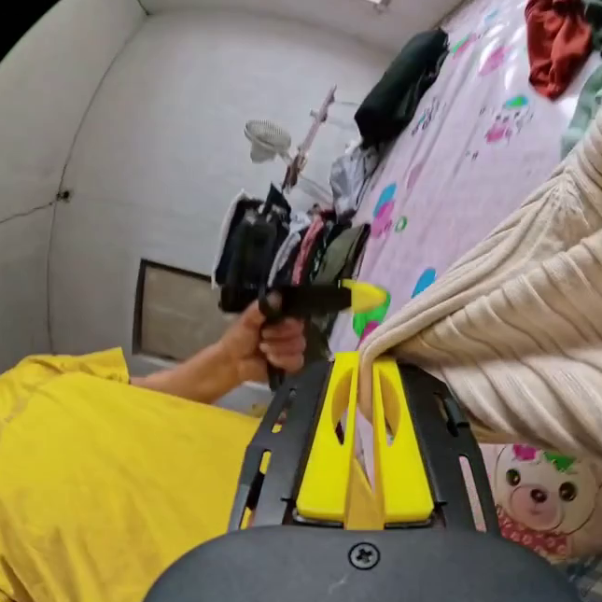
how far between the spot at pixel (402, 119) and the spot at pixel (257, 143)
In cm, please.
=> 63.7
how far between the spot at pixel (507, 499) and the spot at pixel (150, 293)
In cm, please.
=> 247.9
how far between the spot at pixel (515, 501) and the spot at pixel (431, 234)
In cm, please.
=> 40.0
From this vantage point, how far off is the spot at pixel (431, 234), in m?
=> 0.404
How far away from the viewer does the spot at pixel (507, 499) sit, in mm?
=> 123
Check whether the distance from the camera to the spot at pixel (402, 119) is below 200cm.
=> yes
